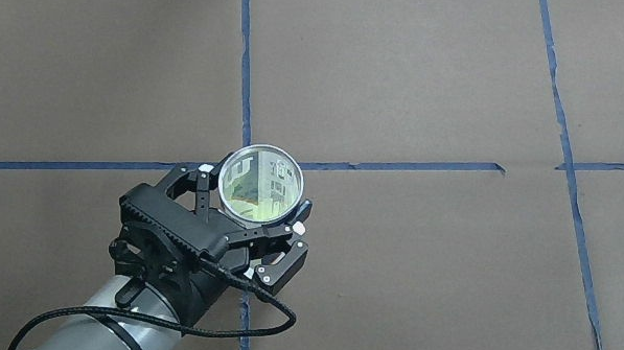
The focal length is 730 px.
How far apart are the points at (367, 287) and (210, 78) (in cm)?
33.7
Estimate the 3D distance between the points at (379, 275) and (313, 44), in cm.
33.3
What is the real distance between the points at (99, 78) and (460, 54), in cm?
47.0
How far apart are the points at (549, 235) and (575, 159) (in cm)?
11.1
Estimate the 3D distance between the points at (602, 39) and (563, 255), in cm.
32.3
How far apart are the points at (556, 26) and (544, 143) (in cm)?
18.3
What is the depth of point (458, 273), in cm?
85.2
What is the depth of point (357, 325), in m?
0.828
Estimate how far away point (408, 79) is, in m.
0.941
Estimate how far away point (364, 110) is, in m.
0.928
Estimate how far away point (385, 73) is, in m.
0.944
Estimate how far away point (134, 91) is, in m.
0.933
